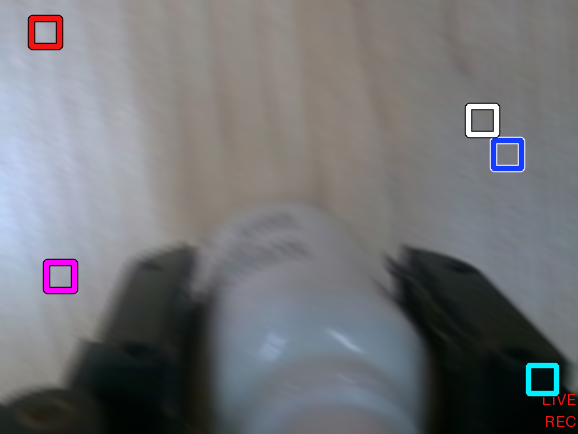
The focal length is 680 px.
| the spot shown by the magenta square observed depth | 5in |
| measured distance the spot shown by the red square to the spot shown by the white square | 3in |
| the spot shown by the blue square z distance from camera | 5in |
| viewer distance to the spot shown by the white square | 5in |
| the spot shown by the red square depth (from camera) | 5in |
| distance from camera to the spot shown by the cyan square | 3in |
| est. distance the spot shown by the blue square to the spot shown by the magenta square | 3in |
